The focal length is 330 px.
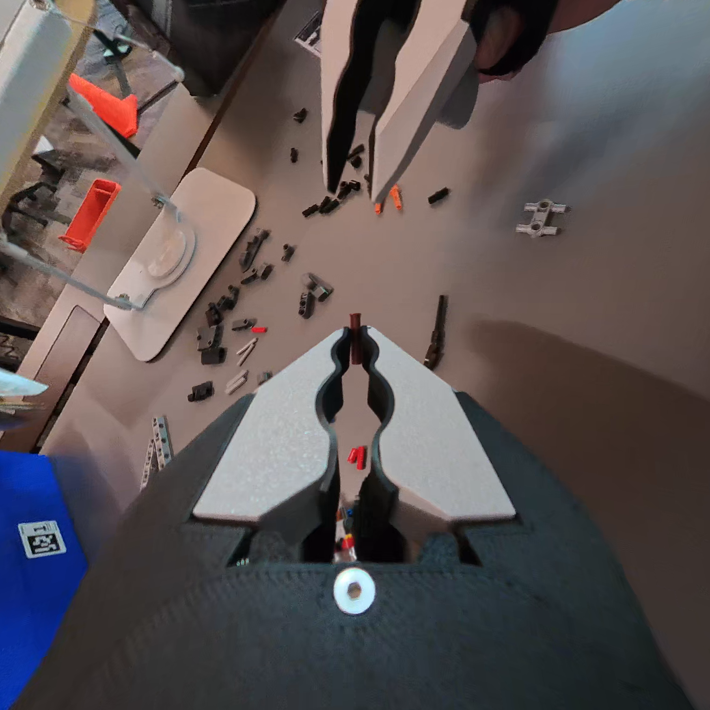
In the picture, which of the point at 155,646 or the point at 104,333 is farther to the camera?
the point at 104,333

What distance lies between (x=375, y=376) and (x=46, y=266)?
345 millimetres

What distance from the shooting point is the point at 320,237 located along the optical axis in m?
0.304

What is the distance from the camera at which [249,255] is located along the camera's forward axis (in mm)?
334

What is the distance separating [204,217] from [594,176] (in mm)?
379

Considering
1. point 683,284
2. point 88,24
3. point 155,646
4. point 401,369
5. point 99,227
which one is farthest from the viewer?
point 99,227

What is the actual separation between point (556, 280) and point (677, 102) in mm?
129

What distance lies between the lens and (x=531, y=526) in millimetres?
61

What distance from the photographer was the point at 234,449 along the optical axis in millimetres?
77

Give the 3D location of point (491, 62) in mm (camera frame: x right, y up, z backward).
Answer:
(59, 127, -146)

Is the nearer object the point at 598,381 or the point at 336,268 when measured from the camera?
the point at 598,381

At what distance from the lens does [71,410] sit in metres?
0.405

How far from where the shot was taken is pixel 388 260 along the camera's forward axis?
26.3 cm

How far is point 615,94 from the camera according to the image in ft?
0.723

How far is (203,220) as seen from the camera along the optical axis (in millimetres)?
391

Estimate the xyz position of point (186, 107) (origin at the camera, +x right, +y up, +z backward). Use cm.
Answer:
(-25.3, 37.1, -50.4)

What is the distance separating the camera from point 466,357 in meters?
0.213

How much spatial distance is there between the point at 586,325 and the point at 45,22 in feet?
1.395

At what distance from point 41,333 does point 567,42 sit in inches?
28.14

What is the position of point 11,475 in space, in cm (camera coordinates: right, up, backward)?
(-35.9, -12.6, -34.0)

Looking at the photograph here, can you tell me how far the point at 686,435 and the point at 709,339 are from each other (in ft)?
0.165

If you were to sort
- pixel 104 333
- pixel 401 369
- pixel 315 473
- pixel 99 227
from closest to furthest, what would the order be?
1. pixel 315 473
2. pixel 401 369
3. pixel 104 333
4. pixel 99 227

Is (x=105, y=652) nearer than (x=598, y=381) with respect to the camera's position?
Yes
